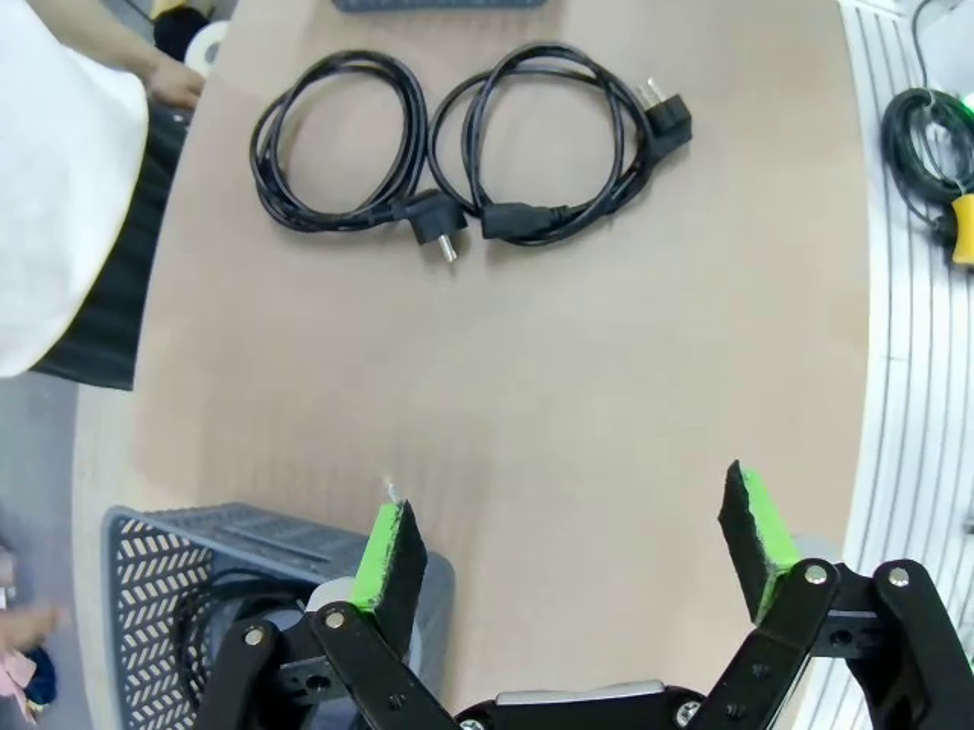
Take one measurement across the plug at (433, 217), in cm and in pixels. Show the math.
True span ≈ 3.7 cm
Endpoints: (417, 243), (446, 196)
Apparent span = sqrt((446 - 417)^2 + (243 - 196)^2) = 55 px
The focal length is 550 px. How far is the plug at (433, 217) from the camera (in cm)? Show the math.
Depth = focal length * true span / apparent span = 550 * 3.7 / 55 = 37.0 cm
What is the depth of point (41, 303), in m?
0.37
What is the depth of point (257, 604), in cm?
37.4
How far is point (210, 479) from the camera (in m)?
0.41
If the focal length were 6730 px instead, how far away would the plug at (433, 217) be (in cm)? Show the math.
Depth = focal length * true span / apparent span = 6730 * 3.7 / 55 = 452.7 cm
